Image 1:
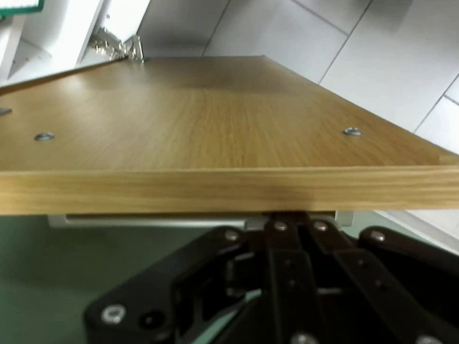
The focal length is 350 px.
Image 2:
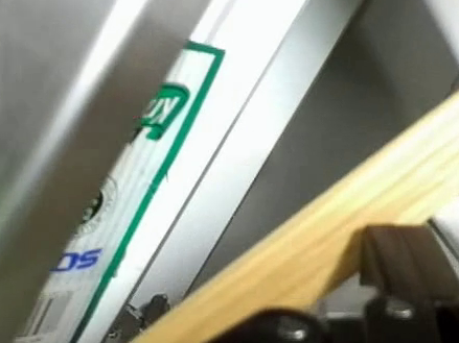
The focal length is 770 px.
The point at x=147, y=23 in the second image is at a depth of 5 inches.
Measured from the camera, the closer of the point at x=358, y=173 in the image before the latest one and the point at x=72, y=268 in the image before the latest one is the point at x=358, y=173 in the image before the latest one.
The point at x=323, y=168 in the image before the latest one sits 6 inches from the camera.
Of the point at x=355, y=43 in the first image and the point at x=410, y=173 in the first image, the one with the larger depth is the point at x=355, y=43 in the first image.
